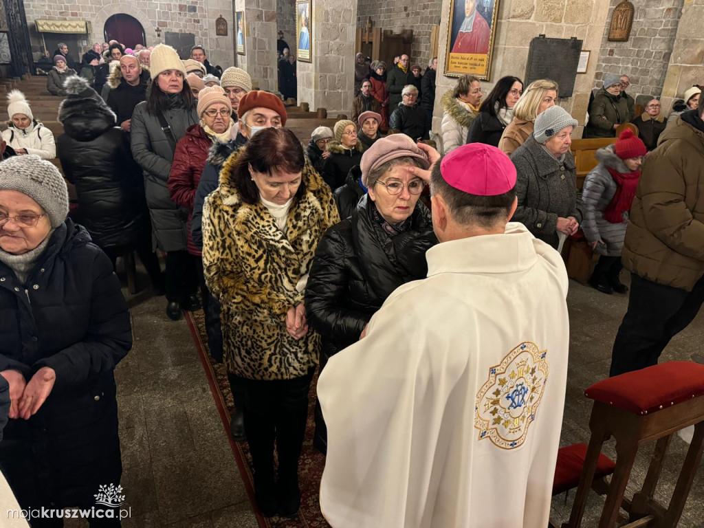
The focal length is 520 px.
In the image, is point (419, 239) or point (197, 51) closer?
point (419, 239)

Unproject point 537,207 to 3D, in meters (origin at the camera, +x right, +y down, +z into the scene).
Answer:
(1.14, -0.35, 3.18)

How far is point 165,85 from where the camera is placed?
13.0 ft

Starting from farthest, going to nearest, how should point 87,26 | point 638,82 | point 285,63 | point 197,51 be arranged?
point 87,26 → point 285,63 → point 638,82 → point 197,51

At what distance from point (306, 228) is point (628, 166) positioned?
3635 millimetres

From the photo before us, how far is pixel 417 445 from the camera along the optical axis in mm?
1404

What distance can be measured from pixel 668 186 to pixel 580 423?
4.90ft

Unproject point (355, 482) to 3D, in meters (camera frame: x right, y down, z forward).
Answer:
(0.01, 0.61, 1.46)

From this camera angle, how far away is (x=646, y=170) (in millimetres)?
2758

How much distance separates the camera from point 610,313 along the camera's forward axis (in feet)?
15.2

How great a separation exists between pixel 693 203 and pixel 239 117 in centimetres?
255

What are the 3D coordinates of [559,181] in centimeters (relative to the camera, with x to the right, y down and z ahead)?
(128, -51, 318)

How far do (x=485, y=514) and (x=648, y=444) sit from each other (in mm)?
2047

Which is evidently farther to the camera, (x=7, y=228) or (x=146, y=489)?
(x=146, y=489)

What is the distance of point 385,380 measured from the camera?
1328 mm

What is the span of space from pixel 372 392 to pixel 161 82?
3.47m

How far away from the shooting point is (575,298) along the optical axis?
4.91 metres

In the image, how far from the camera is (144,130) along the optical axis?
395 centimetres

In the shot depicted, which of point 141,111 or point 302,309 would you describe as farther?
point 141,111

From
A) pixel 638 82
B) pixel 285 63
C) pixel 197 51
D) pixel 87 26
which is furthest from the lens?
pixel 87 26

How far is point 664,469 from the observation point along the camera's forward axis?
288 cm

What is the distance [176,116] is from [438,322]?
11.3 ft

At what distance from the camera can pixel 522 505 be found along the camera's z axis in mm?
1584
